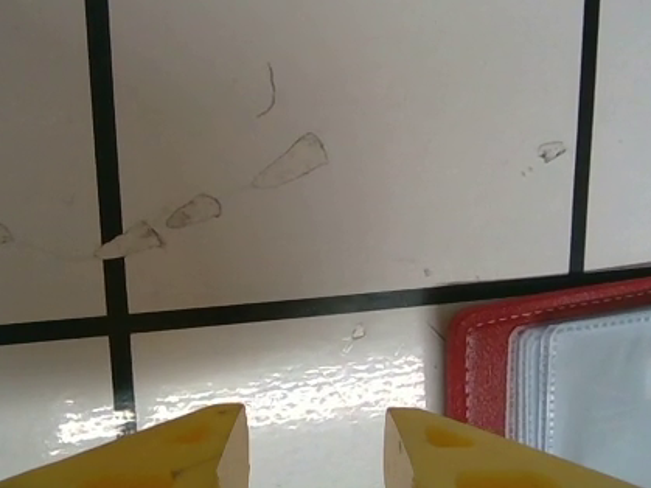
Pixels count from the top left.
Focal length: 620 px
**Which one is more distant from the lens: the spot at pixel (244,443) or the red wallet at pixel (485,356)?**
The red wallet at pixel (485,356)

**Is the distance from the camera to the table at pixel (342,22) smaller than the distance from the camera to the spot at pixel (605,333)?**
Yes

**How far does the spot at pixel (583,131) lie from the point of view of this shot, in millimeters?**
134 mm

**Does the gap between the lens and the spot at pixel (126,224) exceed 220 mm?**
No

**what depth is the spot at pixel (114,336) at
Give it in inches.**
4.6 in

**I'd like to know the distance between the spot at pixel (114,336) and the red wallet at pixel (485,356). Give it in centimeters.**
7.6 cm

